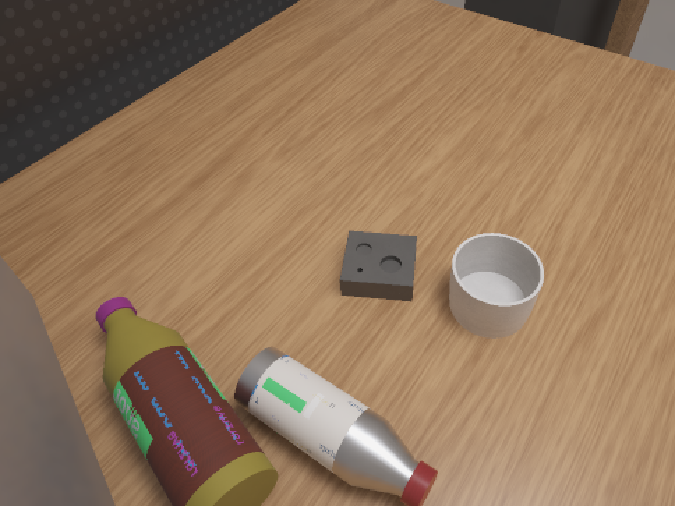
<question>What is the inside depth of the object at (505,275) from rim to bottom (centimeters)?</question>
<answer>5.3 centimetres</answer>
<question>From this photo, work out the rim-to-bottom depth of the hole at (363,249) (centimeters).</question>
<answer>0.4 centimetres</answer>
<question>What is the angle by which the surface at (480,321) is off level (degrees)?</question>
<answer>87°</answer>
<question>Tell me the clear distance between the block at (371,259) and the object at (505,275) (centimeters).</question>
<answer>3.3 centimetres</answer>
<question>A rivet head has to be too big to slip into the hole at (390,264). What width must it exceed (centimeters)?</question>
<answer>2.1 centimetres</answer>
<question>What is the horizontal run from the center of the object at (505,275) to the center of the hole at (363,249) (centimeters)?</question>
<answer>12.6 centimetres</answer>
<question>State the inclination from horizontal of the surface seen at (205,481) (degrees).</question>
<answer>13°</answer>
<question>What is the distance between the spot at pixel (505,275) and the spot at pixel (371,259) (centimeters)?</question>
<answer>13.1 centimetres</answer>
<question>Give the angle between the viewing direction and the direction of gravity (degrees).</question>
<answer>39°</answer>
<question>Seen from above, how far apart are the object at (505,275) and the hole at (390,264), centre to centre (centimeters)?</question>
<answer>9.6 centimetres</answer>
